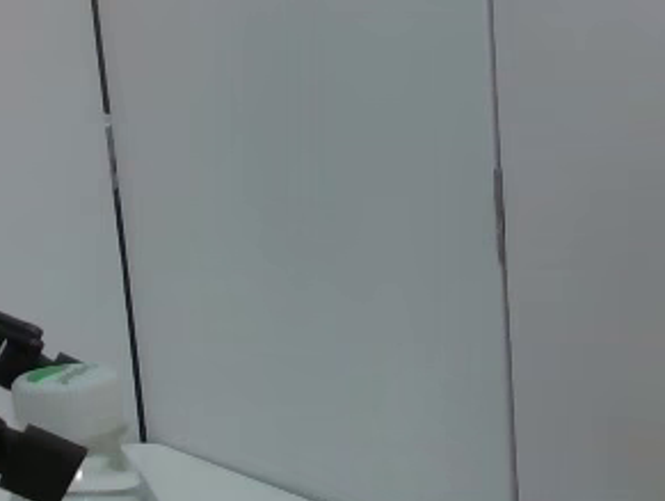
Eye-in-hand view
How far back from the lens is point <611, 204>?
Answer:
~61.8 cm
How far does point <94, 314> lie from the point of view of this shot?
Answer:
~101.7 cm
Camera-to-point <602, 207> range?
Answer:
~62.2 cm
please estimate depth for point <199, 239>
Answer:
~93.0 cm
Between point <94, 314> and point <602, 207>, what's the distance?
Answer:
~49.5 cm
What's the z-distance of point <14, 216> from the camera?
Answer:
~97.8 cm
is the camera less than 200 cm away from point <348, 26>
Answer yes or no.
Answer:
yes
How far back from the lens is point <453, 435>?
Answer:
~73.9 cm
